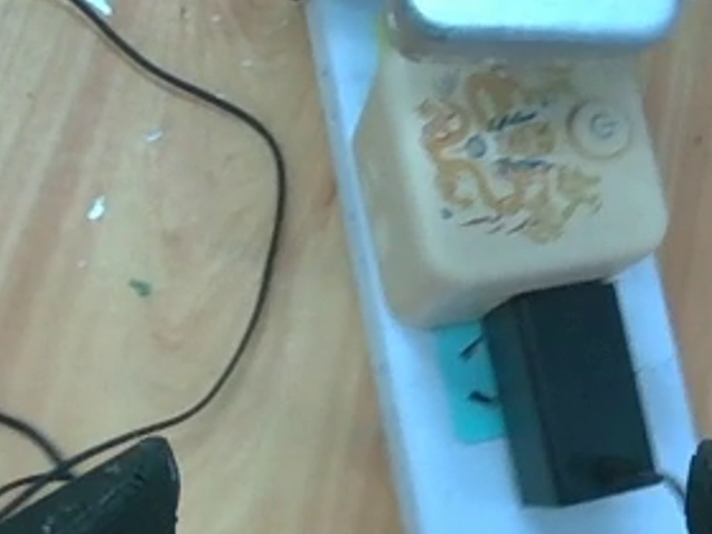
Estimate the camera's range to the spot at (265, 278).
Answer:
About 31.1 cm.
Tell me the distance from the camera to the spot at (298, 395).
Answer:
Maybe 30.8 cm.
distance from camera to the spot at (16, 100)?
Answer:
The depth is 32.0 cm.
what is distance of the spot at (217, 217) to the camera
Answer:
Estimated at 31.8 cm.
